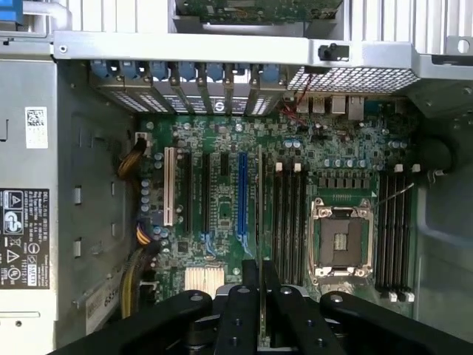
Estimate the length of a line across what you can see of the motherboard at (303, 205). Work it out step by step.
Physical size ≈ 31.2 cm
Edges: (140, 202), (412, 207)
Size in the image = √((412 - 140)² + (207 - 202)²) = 272 px
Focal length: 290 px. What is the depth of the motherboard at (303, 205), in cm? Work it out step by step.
Depth = focal length · physical size / size in the image = 290 · 31.2 / 272 = 33.3 cm
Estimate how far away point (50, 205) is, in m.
0.182
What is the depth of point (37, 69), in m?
0.178
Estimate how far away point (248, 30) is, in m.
0.342
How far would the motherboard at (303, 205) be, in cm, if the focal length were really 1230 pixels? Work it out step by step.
Depth = focal length · physical size / size in the image = 1230 · 31.2 / 272 = 141.1 cm
